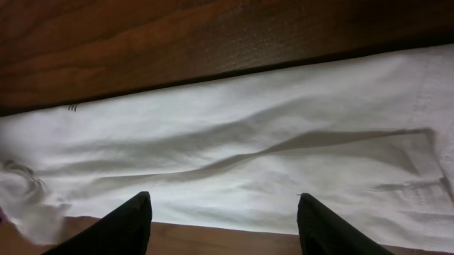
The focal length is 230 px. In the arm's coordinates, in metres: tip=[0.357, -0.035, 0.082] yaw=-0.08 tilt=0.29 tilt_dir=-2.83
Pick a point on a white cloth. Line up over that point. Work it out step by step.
White cloth: pixel (230, 144)
Where the gripper would land: (259, 111)
Gap right in the picture ~ -0.022 m
Gap up in the picture ~ -0.032 m
Picture right, in the arm's axes = (cos(yaw), sin(yaw)) = (cos(-0.08), sin(-0.08)) = (0.997, -0.080)
Picture up, in the arm's axes = (-sin(yaw), cos(yaw)) = (0.080, 0.997)
Move = gap right * picture right + gap up * picture up = -0.022 * (0.997, -0.080) + (-0.032) * (0.080, 0.997) = (-0.024, -0.030) m
Goal = tip + move = (0.357, -0.035) + (-0.024, -0.030) = (0.333, -0.065) m
Length of the move = sqrt((-0.024)**2 + (-0.030)**2) = 0.038 m
Lined up before moving (within 0.02 m)? 0.038 >= 0.02, so no
